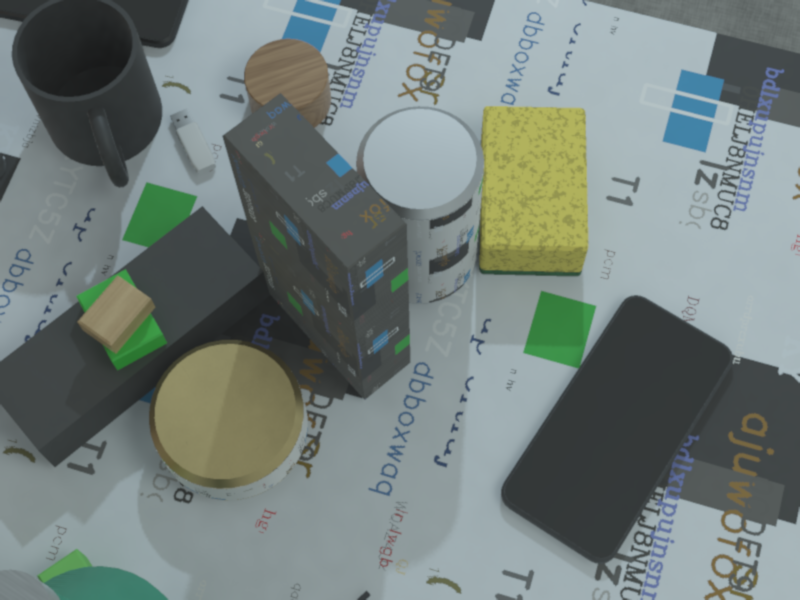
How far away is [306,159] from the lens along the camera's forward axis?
1.982 ft

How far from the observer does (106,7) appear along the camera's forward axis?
0.774m

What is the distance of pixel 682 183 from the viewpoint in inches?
31.73

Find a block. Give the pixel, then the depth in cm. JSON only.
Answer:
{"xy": [116, 314], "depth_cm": 70.9}

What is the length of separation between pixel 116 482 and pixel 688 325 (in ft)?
1.108

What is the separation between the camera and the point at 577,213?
0.756 meters

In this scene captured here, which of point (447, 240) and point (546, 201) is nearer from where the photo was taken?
point (447, 240)

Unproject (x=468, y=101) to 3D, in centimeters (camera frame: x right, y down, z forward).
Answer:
(4.3, -12.5, 83.0)

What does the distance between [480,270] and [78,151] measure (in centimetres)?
25.4

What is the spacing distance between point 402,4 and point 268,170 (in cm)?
29.5

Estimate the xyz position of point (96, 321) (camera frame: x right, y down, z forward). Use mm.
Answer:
(-163, 12, 708)

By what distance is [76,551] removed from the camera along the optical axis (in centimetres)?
70.3

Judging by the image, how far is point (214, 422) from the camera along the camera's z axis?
2.353 feet

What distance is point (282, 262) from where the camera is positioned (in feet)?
2.262

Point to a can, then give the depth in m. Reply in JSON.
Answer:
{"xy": [428, 193], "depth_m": 0.670}

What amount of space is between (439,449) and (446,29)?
10.99 inches

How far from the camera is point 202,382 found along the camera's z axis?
2.382ft

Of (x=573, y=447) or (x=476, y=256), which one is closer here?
(x=573, y=447)
